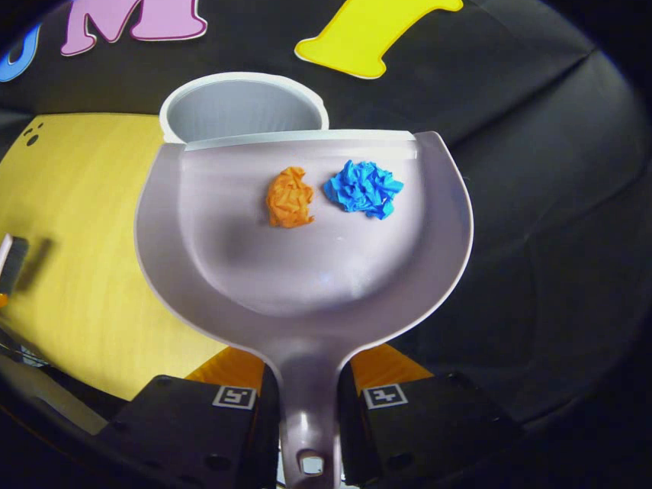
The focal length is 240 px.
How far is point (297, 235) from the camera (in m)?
0.169
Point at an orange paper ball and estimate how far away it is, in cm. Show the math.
Position in the image: (288, 197)
Edges: (266, 197), (314, 197)
Size in pixels = 314 − 266 = 48 px
True size ≈ 3.3 cm
Depth = focal length × true size ÷ size in pixels = 240 × 3.3 ÷ 48 = 16.5 cm
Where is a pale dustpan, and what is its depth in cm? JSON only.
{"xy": [243, 245], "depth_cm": 16.8}
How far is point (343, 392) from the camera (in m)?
0.072
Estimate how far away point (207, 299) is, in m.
0.138
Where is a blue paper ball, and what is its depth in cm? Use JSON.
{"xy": [363, 188], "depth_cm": 16.4}
